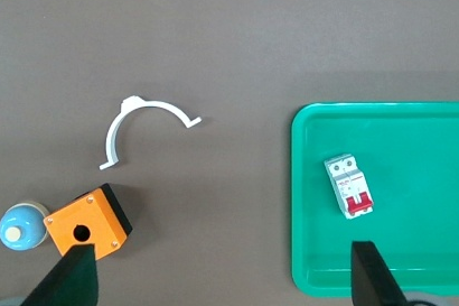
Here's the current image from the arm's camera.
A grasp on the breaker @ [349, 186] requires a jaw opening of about 4.1 cm.
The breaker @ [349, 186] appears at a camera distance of 54.0 cm.
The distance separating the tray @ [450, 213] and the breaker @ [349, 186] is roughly 17.8 cm.
